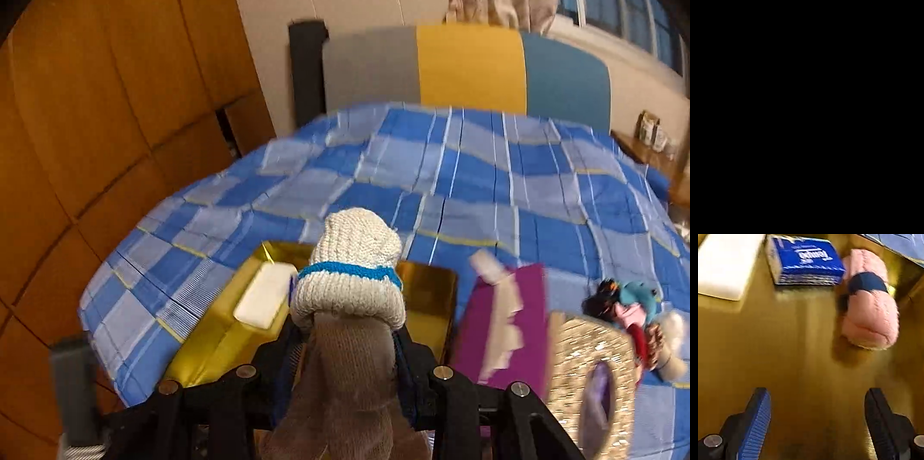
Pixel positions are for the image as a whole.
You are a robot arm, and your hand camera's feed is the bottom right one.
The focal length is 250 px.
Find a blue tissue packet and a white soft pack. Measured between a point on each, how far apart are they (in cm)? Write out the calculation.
Blue tissue packet: at (804, 260), depth ≈ 23.3 cm
White soft pack: at (724, 260), depth ≈ 21.9 cm
Difference in the image plane ≈ 7.6 cm
Depth difference = 23.3 − 21.9 = 1.4 cm
Total distance = √(difference in the image plane² + depth difference²) = √(7.6² + 1.4²) = 7.7 cm
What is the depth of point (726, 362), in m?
0.185
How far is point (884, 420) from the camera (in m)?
0.089
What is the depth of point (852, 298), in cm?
23.7
